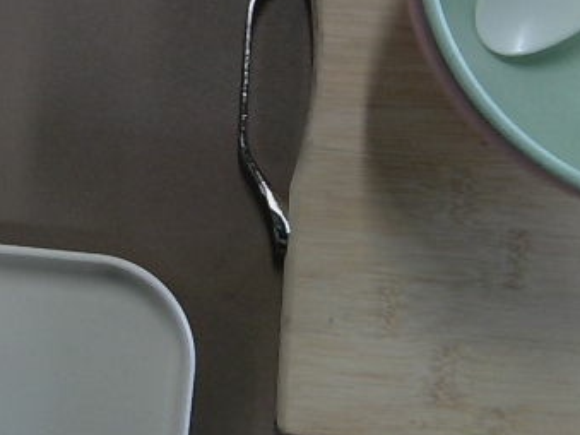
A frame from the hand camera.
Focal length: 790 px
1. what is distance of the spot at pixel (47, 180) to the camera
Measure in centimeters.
27.0
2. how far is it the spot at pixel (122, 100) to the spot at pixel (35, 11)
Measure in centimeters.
4.4
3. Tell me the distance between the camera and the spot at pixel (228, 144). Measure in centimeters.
27.2
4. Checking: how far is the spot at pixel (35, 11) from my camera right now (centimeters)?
26.5
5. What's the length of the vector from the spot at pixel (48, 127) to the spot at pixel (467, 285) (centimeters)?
15.0
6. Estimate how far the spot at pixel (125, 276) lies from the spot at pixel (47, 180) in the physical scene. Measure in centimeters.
4.4
